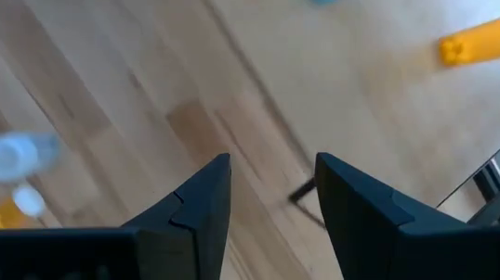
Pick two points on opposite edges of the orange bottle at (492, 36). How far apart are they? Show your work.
Real span ~ 2.0 cm
Opposite edges: (488, 23), (499, 56)
Span in the image = sqrt((499 - 488)**2 + (56 - 23)**2) = 35 px
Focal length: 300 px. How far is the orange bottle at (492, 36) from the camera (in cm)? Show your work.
Depth = focal length * real span / span in the image = 300 * 2.0 / 35 = 17.1 cm
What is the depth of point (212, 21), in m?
0.314
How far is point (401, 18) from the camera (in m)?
0.197
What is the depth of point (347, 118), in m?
0.185
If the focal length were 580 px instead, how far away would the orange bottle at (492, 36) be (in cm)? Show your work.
Depth = focal length * real span / span in the image = 580 * 2.0 / 35 = 33.1 cm
